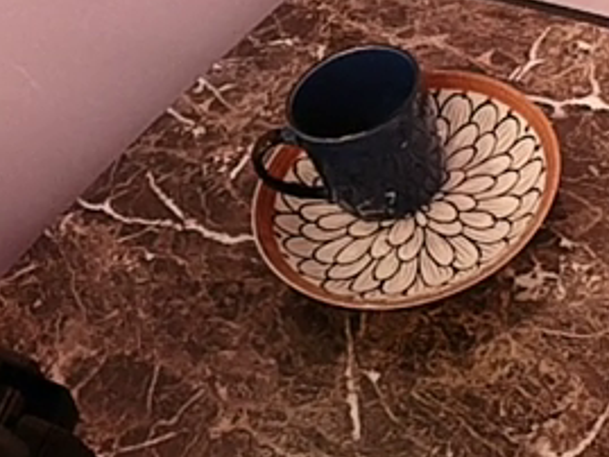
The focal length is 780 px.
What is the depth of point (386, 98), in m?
0.502
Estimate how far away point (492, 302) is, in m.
0.462
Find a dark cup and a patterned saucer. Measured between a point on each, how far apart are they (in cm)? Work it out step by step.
Dark cup: at (399, 164), depth ≈ 47.3 cm
Patterned saucer: at (349, 261), depth ≈ 50.2 cm
Difference in the image plane ≈ 6.7 cm
Depth difference = 50.2 - 47.3 = 2.9 cm
Distance = √(difference in the image plane² + depth difference²) = √(6.7² + 2.9²) = 7.3 cm
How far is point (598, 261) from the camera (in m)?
0.454
